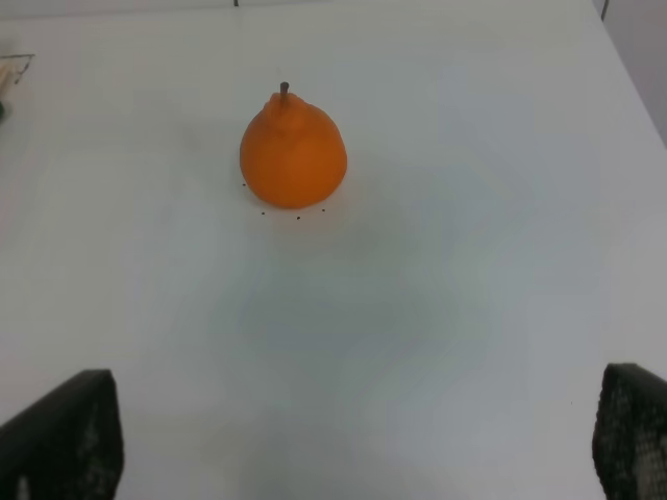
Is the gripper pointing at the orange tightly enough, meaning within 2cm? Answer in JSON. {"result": false}
